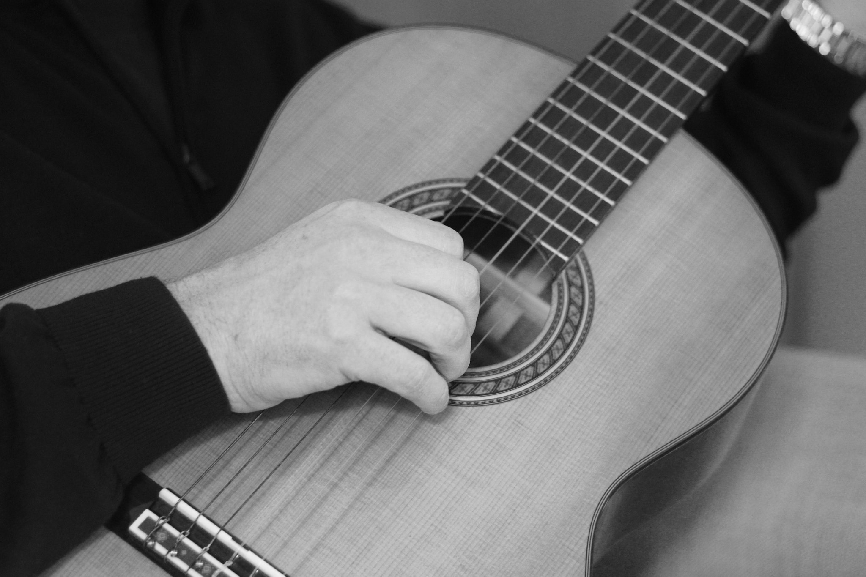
The camera sees the sound hole at column 504, row 287 at a depth of 61.3 centimetres.
The camera sees pixel column 576, row 359 at a depth of 58.3 centimetres.
The camera sees pixel column 60, row 461 at a depth of 51.4 centimetres.
The camera sees pixel column 585, row 223 at a depth of 61.8 centimetres.
